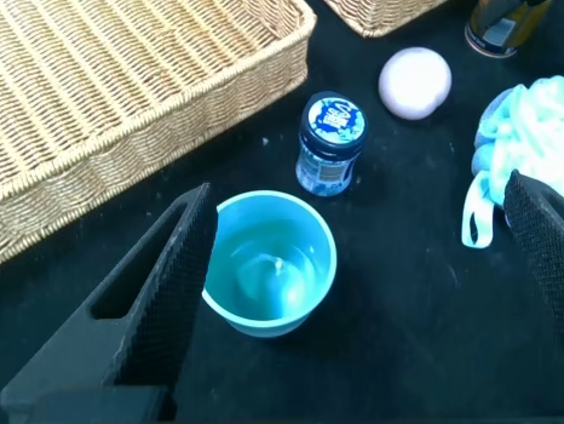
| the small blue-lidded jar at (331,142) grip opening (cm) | 4 |
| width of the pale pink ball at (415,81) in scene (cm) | 7 |
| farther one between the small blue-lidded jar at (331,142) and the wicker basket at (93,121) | wicker basket |
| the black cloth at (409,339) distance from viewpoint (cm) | 30 |
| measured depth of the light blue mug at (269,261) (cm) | 30 |
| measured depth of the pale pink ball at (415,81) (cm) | 35 |
